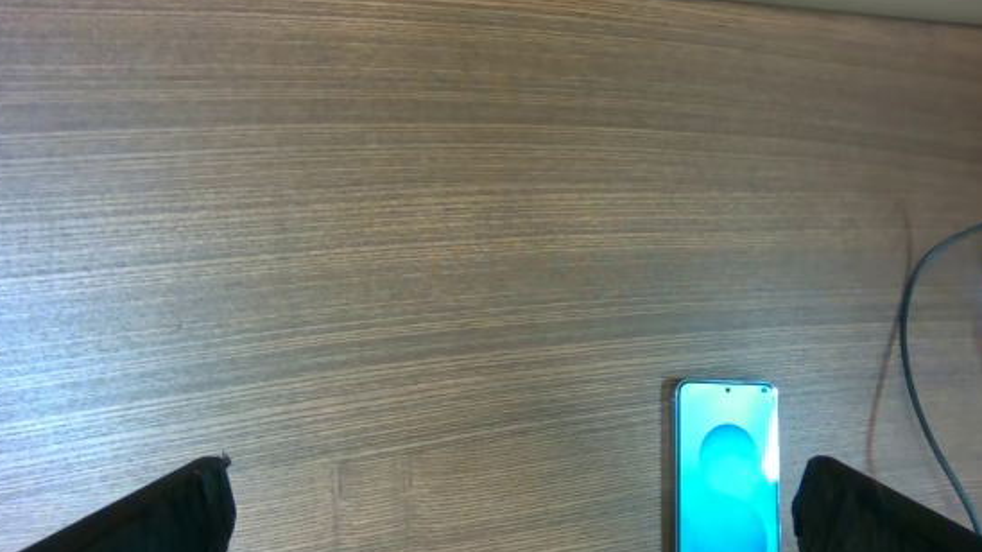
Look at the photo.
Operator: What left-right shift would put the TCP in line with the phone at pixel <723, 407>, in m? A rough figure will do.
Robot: Estimate: 0.13 meters to the right.
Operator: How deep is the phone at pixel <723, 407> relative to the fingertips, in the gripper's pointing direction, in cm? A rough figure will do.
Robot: 22 centimeters.
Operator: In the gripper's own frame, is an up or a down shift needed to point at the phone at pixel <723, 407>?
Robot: Go down.
